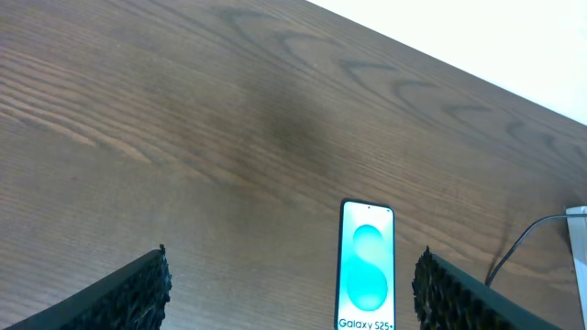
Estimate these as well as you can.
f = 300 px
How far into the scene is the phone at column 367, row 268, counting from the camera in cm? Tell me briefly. 36.5 centimeters or so.
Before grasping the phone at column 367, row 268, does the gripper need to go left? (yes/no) no
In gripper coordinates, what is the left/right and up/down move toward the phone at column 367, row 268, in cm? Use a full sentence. The gripper should go 8.8 centimeters to the right and 20.1 centimeters down.
